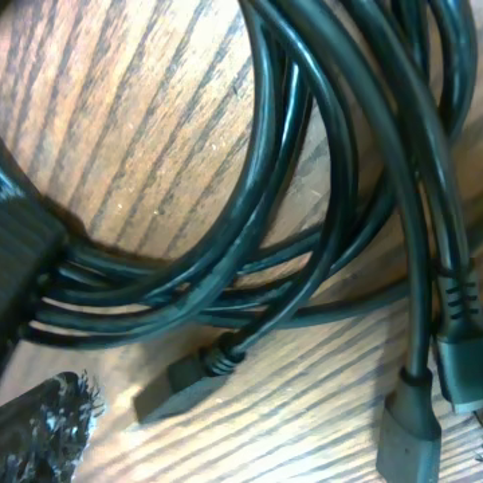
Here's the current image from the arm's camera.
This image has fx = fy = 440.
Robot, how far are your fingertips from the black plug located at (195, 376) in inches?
Around 1.4 in

